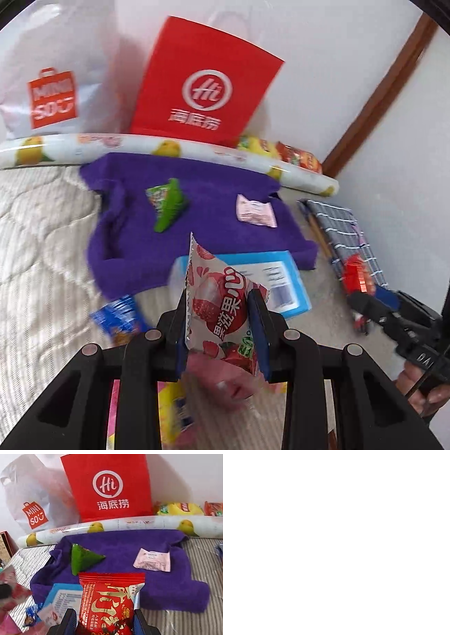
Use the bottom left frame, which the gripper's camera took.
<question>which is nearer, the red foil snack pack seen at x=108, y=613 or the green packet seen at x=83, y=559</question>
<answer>red foil snack pack</answer>
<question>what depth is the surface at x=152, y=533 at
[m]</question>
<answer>0.392</answer>
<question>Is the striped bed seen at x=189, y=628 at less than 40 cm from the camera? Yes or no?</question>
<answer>Yes.</answer>
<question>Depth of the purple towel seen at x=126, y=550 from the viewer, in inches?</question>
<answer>15.5</answer>
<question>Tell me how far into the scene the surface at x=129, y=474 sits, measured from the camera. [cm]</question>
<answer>38.2</answer>
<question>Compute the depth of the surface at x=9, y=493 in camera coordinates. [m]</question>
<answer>0.421</answer>
